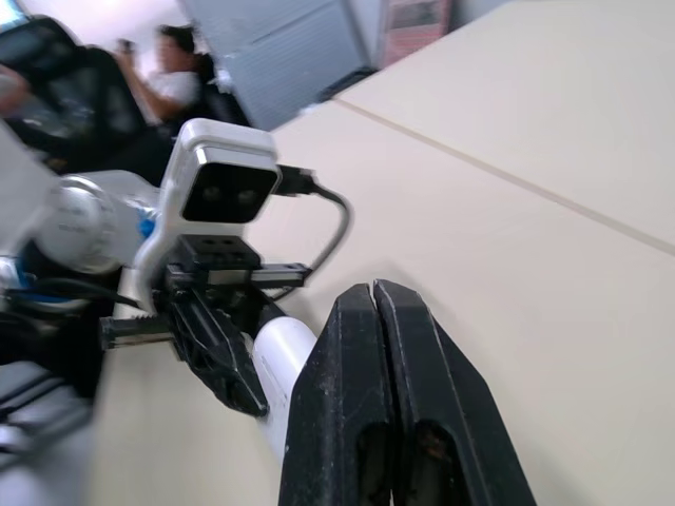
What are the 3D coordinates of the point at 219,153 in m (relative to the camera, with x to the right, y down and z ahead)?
(-0.056, -0.048, 0.191)

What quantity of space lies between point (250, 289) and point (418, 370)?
16.9 cm

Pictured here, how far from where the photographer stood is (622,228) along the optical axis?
0.28 meters

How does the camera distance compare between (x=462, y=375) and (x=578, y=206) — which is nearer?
(x=462, y=375)

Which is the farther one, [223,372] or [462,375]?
[223,372]

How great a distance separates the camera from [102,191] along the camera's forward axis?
0.29m

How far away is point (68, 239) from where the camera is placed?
284 mm

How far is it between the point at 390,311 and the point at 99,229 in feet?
0.91

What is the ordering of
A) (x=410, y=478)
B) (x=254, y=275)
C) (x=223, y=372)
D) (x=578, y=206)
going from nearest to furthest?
(x=410, y=478)
(x=223, y=372)
(x=254, y=275)
(x=578, y=206)

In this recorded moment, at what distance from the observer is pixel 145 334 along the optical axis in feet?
0.74

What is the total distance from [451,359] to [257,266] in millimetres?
166

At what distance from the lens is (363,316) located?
7.4 cm

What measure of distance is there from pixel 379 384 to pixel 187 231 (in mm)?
178

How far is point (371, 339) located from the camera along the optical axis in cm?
6.9

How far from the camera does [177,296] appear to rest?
20.1 cm

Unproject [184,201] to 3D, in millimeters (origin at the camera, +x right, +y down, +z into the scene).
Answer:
(-77, -27, 201)

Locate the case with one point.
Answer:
(280, 357)

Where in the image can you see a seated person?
[173, 91]

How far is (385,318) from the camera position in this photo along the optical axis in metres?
0.07
